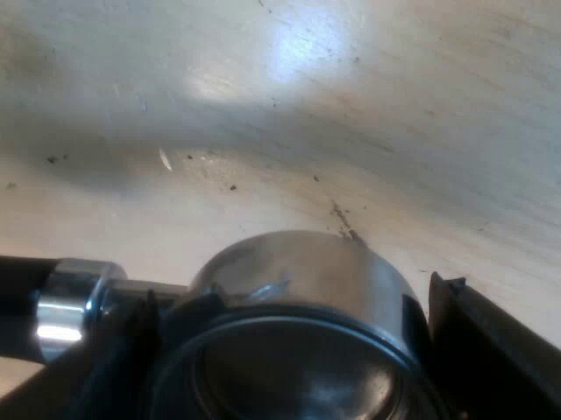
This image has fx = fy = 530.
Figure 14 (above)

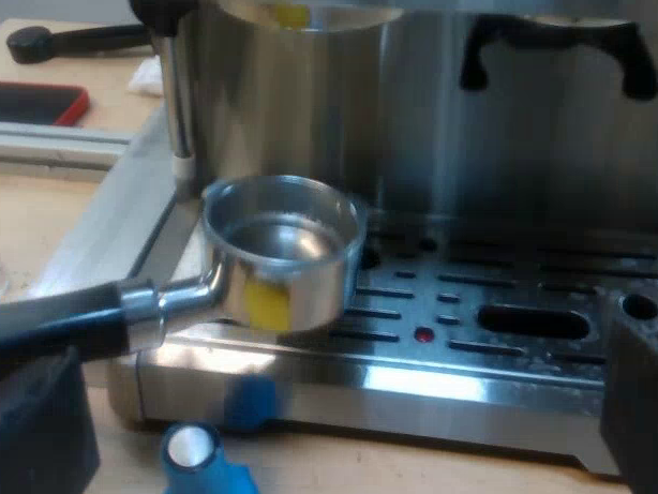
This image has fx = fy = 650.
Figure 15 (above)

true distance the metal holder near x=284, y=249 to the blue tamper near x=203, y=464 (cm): 9.3
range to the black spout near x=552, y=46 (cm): 32.4
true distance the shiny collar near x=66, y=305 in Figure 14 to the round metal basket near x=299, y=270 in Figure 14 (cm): 5.7
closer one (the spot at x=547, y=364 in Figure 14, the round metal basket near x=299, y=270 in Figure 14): spot at x=547, y=364 in Figure 14
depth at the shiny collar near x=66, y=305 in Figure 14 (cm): 12.7
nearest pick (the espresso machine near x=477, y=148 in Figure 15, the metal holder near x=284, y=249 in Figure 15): metal holder
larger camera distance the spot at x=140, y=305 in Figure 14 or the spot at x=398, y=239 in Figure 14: spot at x=398, y=239 in Figure 14
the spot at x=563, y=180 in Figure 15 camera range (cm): 37.2
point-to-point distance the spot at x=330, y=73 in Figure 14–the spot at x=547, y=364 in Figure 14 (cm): 14.3
